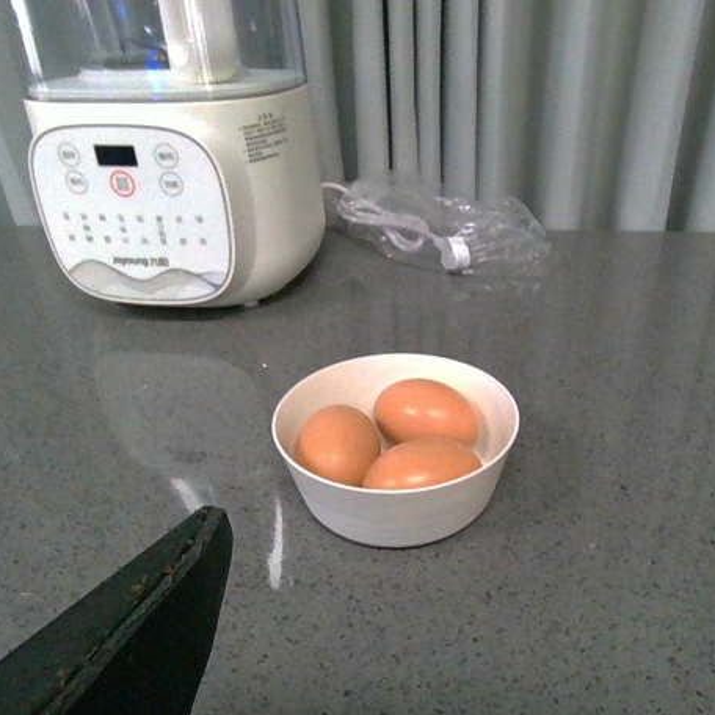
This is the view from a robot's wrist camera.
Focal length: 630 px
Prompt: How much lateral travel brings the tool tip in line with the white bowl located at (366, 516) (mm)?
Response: Maybe 32 mm left.

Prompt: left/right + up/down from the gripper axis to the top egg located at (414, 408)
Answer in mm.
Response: You'd move 12 mm left and 103 mm down.

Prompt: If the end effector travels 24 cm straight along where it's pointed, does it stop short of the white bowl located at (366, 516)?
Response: no

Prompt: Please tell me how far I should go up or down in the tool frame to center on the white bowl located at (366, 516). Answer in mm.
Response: It's 112 mm down in the gripper's frame.

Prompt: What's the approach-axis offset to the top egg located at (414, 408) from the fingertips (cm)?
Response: 19.8 cm from the fingertips.

